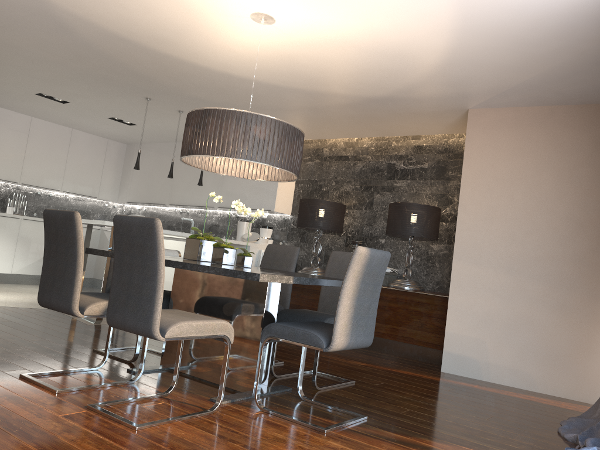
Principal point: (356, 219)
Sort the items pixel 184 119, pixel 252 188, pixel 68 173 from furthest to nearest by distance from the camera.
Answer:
pixel 68 173
pixel 252 188
pixel 184 119

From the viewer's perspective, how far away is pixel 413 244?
6.17 m

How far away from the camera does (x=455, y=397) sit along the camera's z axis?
3772mm

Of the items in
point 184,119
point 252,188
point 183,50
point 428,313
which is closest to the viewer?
point 183,50

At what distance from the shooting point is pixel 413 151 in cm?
635

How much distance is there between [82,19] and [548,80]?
3681 mm

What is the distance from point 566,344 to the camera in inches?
169

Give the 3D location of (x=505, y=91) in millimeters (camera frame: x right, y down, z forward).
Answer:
(1276, -1099, 4420)

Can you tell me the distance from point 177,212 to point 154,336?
6.54 meters

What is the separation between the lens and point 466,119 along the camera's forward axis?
5.30 m

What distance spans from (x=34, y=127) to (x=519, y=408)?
7823 mm

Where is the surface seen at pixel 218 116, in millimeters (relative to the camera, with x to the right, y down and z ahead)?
(-846, -632, 3165)

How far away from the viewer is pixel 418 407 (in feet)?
11.0

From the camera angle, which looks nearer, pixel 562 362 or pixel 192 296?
pixel 192 296

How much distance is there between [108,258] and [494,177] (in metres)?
3.80

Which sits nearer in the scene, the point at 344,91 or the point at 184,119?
the point at 344,91

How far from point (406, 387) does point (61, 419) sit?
2348 mm

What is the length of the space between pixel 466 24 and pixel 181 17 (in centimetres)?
204

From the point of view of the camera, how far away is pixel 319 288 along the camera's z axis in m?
5.95

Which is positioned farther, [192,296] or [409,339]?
[409,339]

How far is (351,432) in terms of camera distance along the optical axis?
8.80ft

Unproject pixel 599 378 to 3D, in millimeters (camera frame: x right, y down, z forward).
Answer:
(1947, 1272, 4142)

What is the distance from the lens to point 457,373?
4676mm
